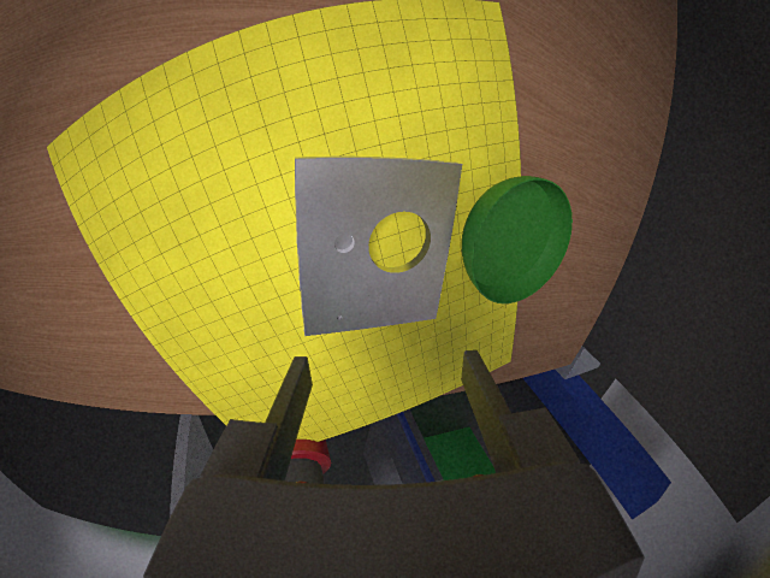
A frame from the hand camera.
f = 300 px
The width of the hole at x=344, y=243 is 1.4 cm.
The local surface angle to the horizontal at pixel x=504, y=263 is 0 degrees.
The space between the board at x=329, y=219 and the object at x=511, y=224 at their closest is 1.1 cm.
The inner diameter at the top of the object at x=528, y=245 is 11.5 cm.
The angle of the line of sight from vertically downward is 36 degrees.
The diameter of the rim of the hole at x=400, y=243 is 4.9 cm.
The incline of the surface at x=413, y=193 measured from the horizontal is 0 degrees.
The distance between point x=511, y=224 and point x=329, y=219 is 15.9 cm.
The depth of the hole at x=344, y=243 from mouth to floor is 0.6 cm.
